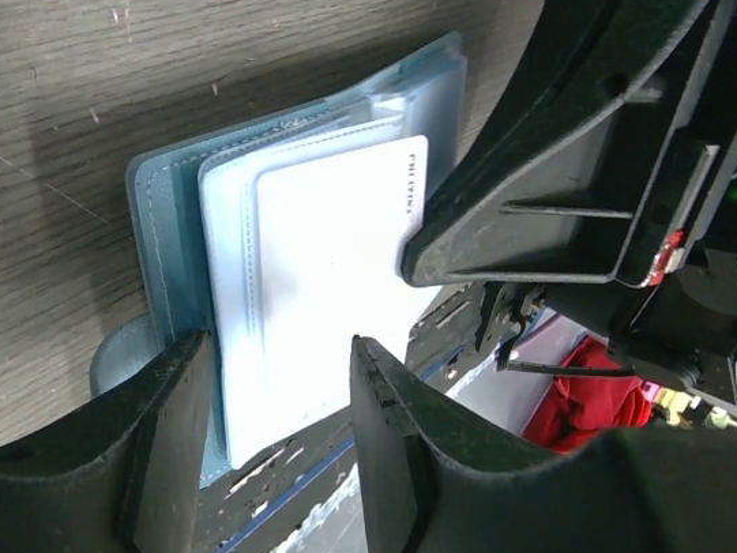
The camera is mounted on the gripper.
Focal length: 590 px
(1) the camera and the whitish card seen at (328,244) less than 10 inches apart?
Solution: Yes.
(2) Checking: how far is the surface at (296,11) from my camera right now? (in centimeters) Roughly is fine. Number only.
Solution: 16
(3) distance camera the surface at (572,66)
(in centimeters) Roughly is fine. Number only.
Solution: 19
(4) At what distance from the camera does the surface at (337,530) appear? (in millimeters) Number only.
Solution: 417
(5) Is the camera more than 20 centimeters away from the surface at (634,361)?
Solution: Yes.
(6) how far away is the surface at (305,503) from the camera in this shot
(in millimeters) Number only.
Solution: 340
